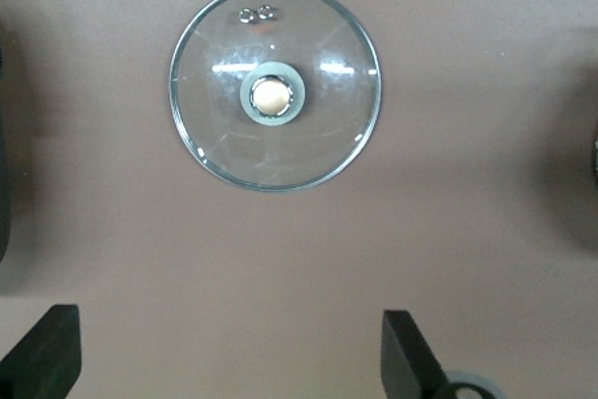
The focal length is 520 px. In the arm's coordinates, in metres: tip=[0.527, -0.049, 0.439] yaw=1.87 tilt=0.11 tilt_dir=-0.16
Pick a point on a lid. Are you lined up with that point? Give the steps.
Lid: pixel (276, 85)
Where the gripper would land: (273, 127)
Gap right in the image ≈ 0.007 m
Gap up in the image ≈ 0.052 m
Image right, in the arm's axes = (cos(yaw), sin(yaw)) = (cos(1.87), sin(1.87)) = (-0.295, 0.956)
Image up, in the arm's axes = (-sin(yaw), cos(yaw)) = (-0.956, -0.295)
Move = gap right × image right + gap up × image up = 0.007 × (-0.295, 0.956) + 0.052 × (-0.956, -0.295) = (-0.052, -0.009) m
New position = tip + move = (0.527, -0.049) + (-0.052, -0.009) = (0.475, -0.058) m
Distance to move = √((-0.052)² + (-0.009)²) = 0.053 m
Lined up (within 0.02 m)? 0.053 ≥ 0.02, so no
